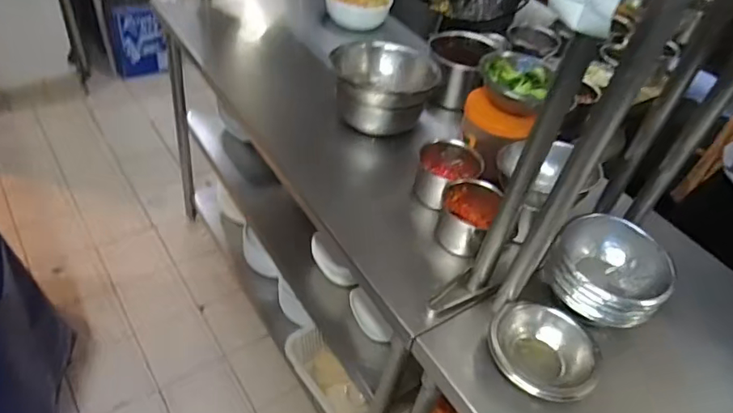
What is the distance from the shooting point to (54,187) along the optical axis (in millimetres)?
1969

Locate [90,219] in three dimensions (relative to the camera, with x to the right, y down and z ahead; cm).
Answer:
(-99.0, 4.8, 190.1)

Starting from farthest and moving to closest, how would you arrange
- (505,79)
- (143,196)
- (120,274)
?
(143,196), (120,274), (505,79)

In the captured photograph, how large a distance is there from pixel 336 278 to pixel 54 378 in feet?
2.182

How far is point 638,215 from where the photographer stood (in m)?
0.906

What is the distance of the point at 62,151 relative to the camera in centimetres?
212.2

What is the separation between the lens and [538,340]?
0.792 metres

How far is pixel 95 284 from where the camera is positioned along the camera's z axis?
174.3 centimetres

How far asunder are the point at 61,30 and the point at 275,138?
1.339m

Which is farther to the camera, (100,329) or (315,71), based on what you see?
(100,329)

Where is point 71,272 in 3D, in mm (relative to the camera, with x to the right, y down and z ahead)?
(-968, 217, 1743)

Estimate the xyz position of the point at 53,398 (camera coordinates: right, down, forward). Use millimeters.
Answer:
(-688, 421, 1168)

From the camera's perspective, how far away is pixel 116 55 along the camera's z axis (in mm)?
2420

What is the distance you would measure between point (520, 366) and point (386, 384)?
12.66 inches

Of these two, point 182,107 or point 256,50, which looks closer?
point 256,50

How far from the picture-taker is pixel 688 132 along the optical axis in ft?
2.647

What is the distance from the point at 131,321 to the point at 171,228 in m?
0.384

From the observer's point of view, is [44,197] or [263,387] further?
[44,197]

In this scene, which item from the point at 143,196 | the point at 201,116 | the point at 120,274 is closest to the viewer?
the point at 201,116

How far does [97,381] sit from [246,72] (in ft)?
3.173

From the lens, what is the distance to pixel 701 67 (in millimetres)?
757

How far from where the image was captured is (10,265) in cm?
105.4

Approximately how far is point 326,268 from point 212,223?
729mm
